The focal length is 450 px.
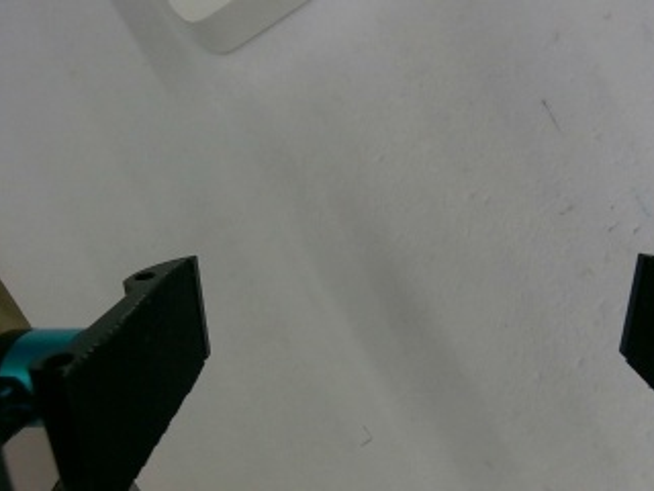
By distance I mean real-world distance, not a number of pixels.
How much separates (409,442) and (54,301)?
0.550 feet

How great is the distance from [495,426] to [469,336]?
0.041 meters

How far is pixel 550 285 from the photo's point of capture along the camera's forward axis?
0.180 metres

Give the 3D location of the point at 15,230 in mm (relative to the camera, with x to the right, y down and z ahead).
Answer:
(-136, -7, 206)

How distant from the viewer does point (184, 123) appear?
0.194 metres

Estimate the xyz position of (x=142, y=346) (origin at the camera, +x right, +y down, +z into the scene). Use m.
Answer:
(-0.031, 0.017, 0.077)

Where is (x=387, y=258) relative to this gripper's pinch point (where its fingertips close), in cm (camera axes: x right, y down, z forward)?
(0.7, -0.1, 7.6)

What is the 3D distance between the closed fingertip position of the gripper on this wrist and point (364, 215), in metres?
0.078

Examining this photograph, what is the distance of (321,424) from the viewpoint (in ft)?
0.636

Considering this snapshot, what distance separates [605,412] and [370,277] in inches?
4.57

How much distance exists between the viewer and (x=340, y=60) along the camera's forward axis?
18.5 centimetres

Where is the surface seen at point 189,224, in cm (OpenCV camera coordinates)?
(-5.9, -0.9, 19.6)

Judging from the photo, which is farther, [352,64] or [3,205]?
[3,205]

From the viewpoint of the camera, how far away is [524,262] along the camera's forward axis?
0.180m

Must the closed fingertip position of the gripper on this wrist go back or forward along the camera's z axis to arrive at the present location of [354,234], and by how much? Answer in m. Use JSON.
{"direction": "forward", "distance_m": 0.077}

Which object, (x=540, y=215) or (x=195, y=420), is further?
(x=195, y=420)

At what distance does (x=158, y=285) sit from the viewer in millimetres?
83

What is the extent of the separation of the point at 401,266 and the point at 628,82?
120mm

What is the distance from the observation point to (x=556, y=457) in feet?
0.599

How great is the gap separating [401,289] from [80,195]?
14.5 cm

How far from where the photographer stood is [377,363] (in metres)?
0.190

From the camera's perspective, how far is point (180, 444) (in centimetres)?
20.2

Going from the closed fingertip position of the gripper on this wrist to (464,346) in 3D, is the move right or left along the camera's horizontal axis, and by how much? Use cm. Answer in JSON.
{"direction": "right", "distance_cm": 4.0}
